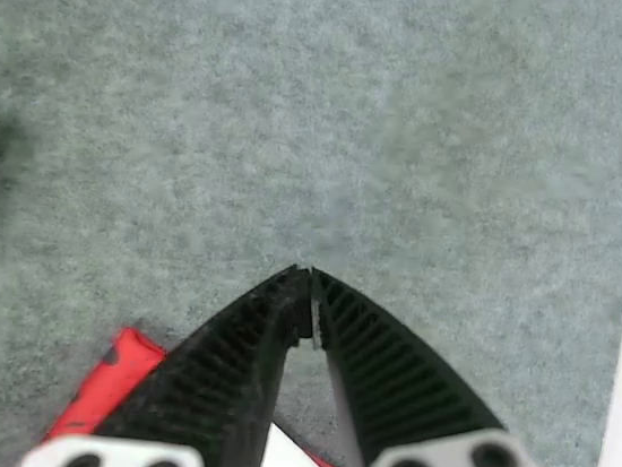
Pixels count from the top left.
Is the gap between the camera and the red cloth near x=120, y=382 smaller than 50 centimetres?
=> yep
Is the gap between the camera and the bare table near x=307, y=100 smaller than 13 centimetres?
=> nope
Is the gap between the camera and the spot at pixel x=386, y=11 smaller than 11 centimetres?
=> nope
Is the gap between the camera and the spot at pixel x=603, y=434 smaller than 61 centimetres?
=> yep
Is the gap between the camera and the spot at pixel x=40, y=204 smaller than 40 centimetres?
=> yep
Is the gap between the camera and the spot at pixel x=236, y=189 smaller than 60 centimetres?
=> yep
